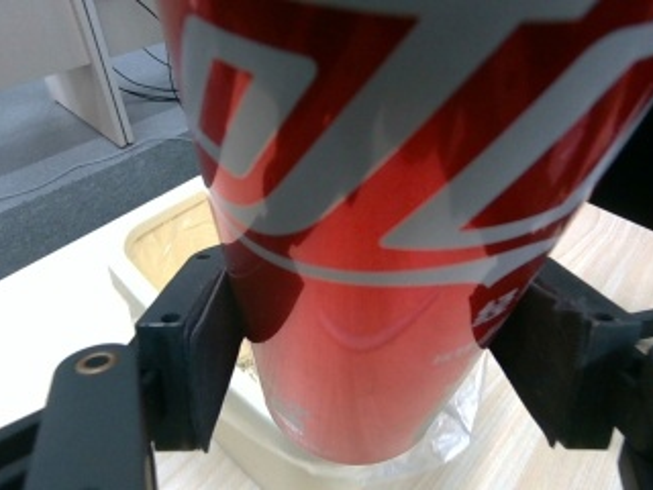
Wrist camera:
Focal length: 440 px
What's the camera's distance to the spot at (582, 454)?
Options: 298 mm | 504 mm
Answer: 298 mm
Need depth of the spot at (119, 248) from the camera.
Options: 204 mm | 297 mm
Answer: 204 mm
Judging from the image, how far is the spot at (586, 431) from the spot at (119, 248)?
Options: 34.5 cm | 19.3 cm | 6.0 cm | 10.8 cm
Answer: 19.3 cm
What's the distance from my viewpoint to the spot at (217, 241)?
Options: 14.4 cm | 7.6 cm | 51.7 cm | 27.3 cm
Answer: 27.3 cm
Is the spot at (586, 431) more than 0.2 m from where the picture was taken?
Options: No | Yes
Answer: No
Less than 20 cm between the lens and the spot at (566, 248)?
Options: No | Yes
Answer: No
